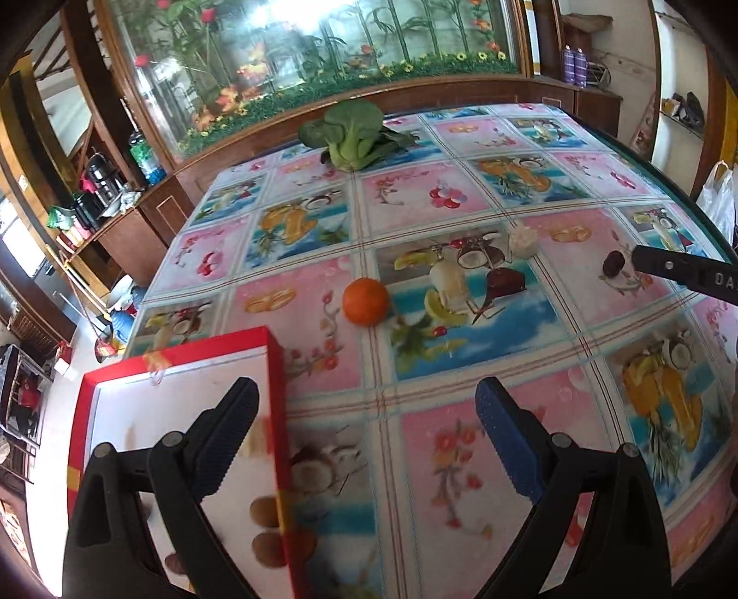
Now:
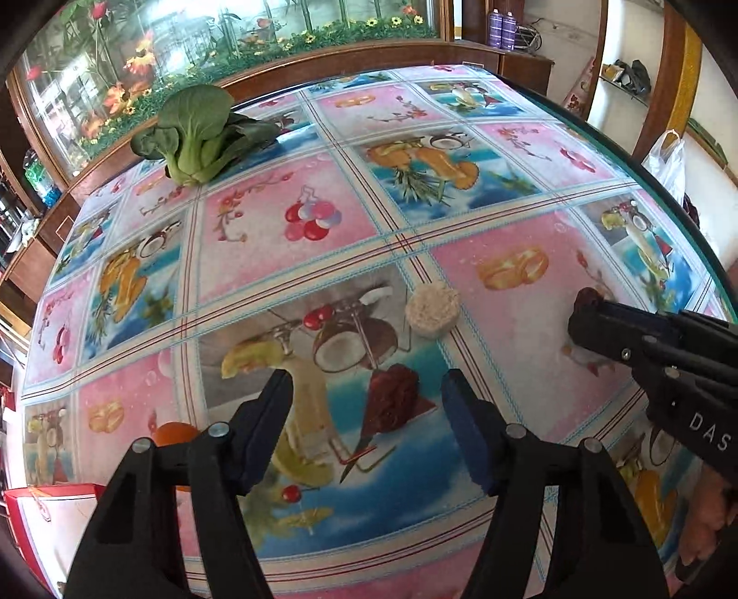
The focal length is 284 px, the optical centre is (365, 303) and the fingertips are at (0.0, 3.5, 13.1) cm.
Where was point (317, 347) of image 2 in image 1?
[459, 256]
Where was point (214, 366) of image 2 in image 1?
[388, 263]
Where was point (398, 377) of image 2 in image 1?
[505, 273]
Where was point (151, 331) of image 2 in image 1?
[329, 247]
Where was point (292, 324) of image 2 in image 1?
[442, 245]
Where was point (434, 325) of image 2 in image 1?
[526, 243]
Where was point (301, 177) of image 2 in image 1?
[435, 174]
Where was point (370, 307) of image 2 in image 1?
[489, 241]
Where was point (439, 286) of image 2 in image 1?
[527, 228]
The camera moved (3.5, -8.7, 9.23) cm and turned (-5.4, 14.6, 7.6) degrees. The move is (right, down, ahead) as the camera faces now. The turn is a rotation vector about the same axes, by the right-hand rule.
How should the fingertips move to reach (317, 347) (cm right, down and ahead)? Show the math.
Match in image 1: (459, 256)
Lens distortion: small
With the camera's turn undone = (459, 256) rotated by (5.4, -14.6, -7.6) degrees = (376, 224)
Shift in y = 224 - 347 = -123 px
Pixels from centre = 224 - 303 = -79 px
Depth = (focal length * move down - pixels from centre * move ahead) / shift = (284 * (-8.7) - (-79) * 9.23) / (-123) = (-2470.8 - (-729.17)) / (-123) = -1741.63 / (-123) = 14.2 cm
Right of the camera = (x - centre x) * depth / focal length = (317 - 365) * 14.2 / 284 = -2.4 cm
Down from the camera = (y - centre y) * depth / focal length = (347 - 303) * 14.2 / 284 = 2.2 cm
Offset = (right, down, depth) - fingertips = (-2.4, 2.2, 14.2) - (0.0, 3.5, 13.1) = (-2.4, -1.3, 1.1) cm
Between the fingers? maybe
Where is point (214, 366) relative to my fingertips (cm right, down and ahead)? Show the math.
Match in image 1: (388, 263)
Lens distortion: too large to triangulate
Depth by eye ~ 13.5 cm
Right of the camera ~ -8.2 cm
Down from the camera ~ 3.4 cm
Offset = (right, down, depth) - fingertips = (-8.2, 3.4, 13.5) - (0.0, 3.5, 13.1) = (-8.2, -0.1, 0.4) cm
Between the fingers? no
